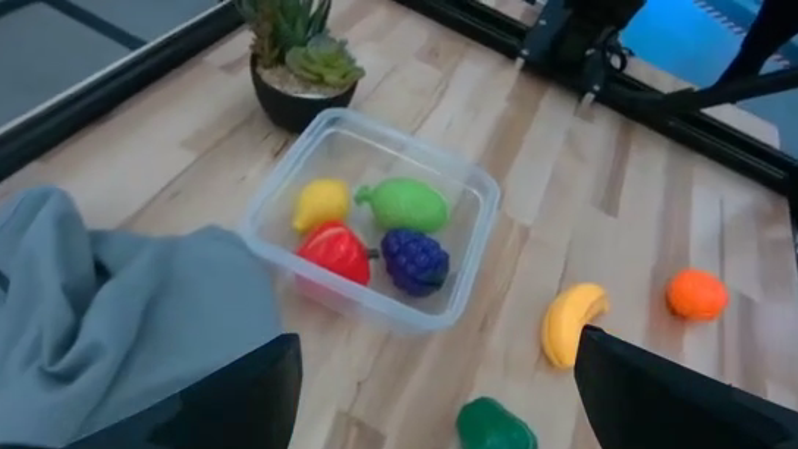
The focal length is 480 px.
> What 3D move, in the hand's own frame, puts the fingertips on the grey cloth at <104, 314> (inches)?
6.7 inches to the left; 2.3 inches down; 5.6 inches forward
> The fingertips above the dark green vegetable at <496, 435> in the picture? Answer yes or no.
yes
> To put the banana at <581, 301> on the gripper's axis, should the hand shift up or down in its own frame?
down
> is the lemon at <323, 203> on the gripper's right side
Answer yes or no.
no
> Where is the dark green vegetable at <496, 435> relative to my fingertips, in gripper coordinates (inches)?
2.3 inches to the right; 6.2 inches down; 6.4 inches forward
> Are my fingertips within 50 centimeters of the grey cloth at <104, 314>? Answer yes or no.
yes
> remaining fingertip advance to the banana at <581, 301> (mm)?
282 millimeters
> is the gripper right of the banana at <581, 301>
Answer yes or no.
no
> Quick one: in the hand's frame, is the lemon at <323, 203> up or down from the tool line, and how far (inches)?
1.0 inches down
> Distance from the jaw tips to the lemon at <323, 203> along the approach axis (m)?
0.285 meters
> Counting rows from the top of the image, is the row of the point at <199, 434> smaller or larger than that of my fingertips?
larger
